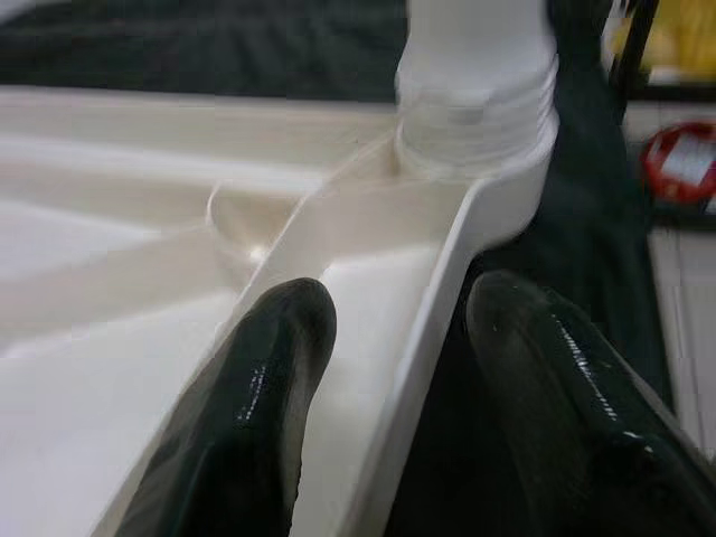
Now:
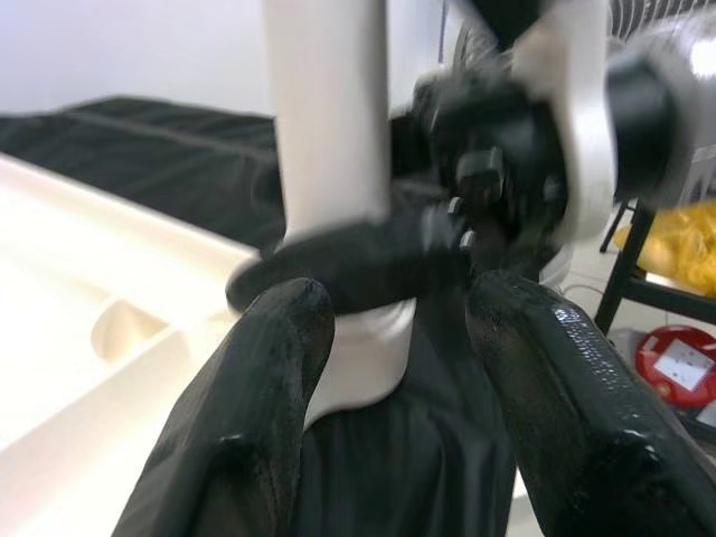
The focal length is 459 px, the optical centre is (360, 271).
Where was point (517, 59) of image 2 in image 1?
out of view
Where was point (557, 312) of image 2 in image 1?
on the gripper
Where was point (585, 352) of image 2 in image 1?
on the gripper
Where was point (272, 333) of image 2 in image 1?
on the gripper
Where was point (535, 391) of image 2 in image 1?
on the gripper
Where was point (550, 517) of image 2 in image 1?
on the gripper
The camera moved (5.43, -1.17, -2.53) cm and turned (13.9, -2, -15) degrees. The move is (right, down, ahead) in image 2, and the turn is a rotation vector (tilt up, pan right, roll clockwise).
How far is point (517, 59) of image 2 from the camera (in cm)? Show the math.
Same point in image 1: out of view, so can't triangulate
Estimated depth ~ 12.2 cm
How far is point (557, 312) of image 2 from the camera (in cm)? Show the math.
Same point in image 1: it moves with the camera, so can't triangulate
Estimated depth ~ 7.0 cm
